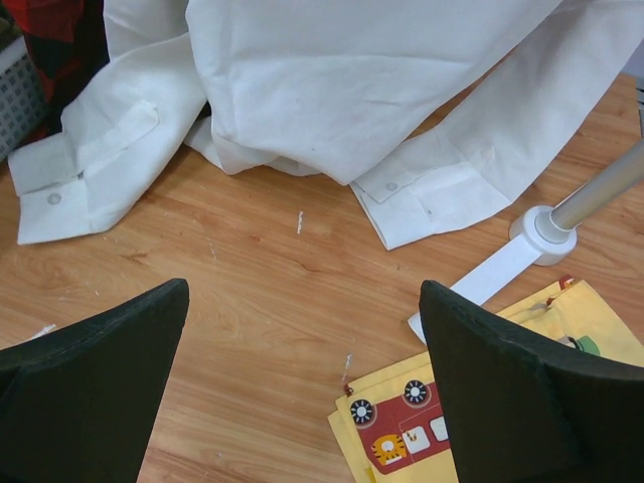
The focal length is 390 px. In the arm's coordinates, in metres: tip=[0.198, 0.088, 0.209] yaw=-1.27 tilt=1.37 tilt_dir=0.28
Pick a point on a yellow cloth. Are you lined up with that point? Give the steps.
Yellow cloth: pixel (567, 312)
Where the gripper would land if lowered straight down: (285, 379)
Gap right in the picture ≈ 0.263 m
Gap up in the picture ≈ 0.062 m
Picture right, in the arm's axes = (cos(yaw), sin(yaw)) = (cos(-1.27), sin(-1.27)) = (0.296, -0.955)
Picture up, in the arm's axes = (-sin(yaw), cos(yaw)) = (0.955, 0.296)
Move = gap right × picture right + gap up × picture up = 0.263 × (0.296, -0.955) + 0.062 × (0.955, 0.296) = (0.137, -0.233) m
New position = tip + move = (0.198, 0.088) + (0.137, -0.233) = (0.335, -0.145) m
Length of the move = √(0.137² + (-0.233)²) = 0.270 m
Lined up (within 0.02 m)? 0.270 ≥ 0.02, so no
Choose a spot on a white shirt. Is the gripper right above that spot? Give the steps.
White shirt: pixel (314, 86)
Where the gripper would land if lowered straight down: (285, 379)
Gap right in the picture ≈ 0.009 m
Gap up in the picture ≈ 0.181 m
Picture right, in the arm's axes = (cos(yaw), sin(yaw)) = (cos(-1.27), sin(-1.27)) = (0.296, -0.955)
Picture up, in the arm's axes = (-sin(yaw), cos(yaw)) = (0.955, 0.296)
Move = gap right × picture right + gap up × picture up = 0.009 × (0.296, -0.955) + 0.181 × (0.955, 0.296) = (0.176, 0.045) m
New position = tip + move = (0.198, 0.088) + (0.176, 0.045) = (0.374, 0.133) m
Length of the move = √(0.176² + 0.045²) = 0.182 m
Lined up (within 0.02 m)? 0.182 ≥ 0.02, so no
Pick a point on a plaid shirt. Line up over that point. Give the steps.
Plaid shirt: pixel (63, 30)
Where the gripper would land if lowered straight down: (285, 379)
Gap right in the picture ≈ -0.196 m
Gap up in the picture ≈ 0.248 m
Picture right, in the arm's axes = (cos(yaw), sin(yaw)) = (cos(-1.27), sin(-1.27)) = (0.296, -0.955)
Picture up, in the arm's axes = (-sin(yaw), cos(yaw)) = (0.955, 0.296)
Move = gap right × picture right + gap up × picture up = -0.196 × (0.296, -0.955) + 0.248 × (0.955, 0.296) = (0.179, 0.261) m
New position = tip + move = (0.198, 0.088) + (0.179, 0.261) = (0.377, 0.349) m
Length of the move = √(0.179² + 0.261²) = 0.316 m
Lined up before moving (within 0.02 m)? 0.316 ≥ 0.02, so no
